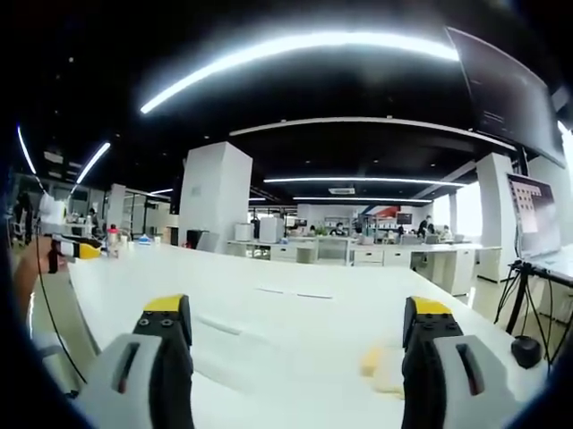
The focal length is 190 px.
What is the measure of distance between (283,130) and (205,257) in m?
2.71

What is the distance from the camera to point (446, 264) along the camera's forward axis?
2.21 meters

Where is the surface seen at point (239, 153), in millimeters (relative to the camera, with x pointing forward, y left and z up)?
(3597, 1183, 1333)

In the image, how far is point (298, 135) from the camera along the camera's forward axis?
3.25m

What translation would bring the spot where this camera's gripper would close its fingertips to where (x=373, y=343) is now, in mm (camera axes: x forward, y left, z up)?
(161, -139, -193)

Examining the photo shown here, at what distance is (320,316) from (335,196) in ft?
17.06

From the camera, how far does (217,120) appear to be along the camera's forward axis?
2651 mm

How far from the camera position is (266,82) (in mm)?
1922

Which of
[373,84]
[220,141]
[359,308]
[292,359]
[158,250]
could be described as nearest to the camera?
[292,359]

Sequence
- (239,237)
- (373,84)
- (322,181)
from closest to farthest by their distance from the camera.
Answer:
1. (373,84)
2. (239,237)
3. (322,181)

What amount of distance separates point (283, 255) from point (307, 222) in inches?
117.83

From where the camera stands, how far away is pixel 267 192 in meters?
5.55

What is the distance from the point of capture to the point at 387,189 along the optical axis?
5229 millimetres

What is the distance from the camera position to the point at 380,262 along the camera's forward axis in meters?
2.25

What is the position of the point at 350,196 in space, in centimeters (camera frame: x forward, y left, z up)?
(542.9, -158.2, 64.9)

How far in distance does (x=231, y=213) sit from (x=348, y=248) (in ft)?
7.38

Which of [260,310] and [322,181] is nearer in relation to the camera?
[260,310]

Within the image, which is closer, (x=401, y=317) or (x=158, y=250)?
(x=401, y=317)

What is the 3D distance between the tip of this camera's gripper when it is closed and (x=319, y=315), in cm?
37.5

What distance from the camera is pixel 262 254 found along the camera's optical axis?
11.175ft

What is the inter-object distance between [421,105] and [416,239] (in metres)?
2.70

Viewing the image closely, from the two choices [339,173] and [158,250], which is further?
[339,173]

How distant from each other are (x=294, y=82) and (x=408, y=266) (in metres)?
2.81

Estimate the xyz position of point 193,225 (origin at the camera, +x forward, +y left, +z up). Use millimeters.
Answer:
(3169, 1937, -144)

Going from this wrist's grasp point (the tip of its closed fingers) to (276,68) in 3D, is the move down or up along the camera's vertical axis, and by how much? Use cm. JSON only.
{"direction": "up", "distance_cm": 180.4}

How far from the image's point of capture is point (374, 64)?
146.0 centimetres

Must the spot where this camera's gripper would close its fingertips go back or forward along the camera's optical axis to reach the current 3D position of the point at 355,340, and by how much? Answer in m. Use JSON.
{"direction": "forward", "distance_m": 0.180}
